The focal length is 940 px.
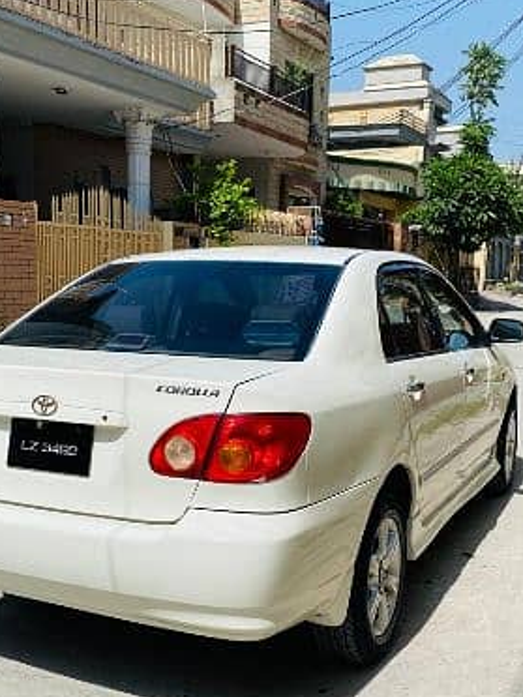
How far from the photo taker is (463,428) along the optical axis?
4.84 metres

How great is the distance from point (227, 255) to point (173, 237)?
11598 millimetres

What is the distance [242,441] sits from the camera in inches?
115

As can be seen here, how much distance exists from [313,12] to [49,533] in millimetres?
26224

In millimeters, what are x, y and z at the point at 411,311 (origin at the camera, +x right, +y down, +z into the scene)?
(697, -168, 4435)

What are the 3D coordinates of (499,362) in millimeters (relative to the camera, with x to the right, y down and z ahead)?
(1468, 91, 5898)

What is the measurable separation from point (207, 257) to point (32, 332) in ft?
2.85

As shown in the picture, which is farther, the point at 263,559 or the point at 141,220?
the point at 141,220

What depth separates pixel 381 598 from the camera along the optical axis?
12.1ft

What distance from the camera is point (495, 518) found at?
5833 mm

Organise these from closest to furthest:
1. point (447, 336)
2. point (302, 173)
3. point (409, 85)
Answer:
point (447, 336)
point (302, 173)
point (409, 85)

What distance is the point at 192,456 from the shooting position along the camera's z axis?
2954 millimetres

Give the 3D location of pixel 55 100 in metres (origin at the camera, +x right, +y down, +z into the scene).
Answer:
(-3.48, -4.18, 15.83)

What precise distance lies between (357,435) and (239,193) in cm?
1513

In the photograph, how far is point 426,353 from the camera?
4.42 meters

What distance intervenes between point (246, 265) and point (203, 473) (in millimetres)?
1372

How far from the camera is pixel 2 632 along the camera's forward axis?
12.5 ft

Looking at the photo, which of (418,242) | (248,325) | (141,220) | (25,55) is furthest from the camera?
(418,242)

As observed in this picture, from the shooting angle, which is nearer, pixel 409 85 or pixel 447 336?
pixel 447 336

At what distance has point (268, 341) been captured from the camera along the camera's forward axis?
3530 mm

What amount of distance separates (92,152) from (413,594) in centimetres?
1673

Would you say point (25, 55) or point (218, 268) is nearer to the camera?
point (218, 268)

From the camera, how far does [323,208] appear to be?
2853 cm
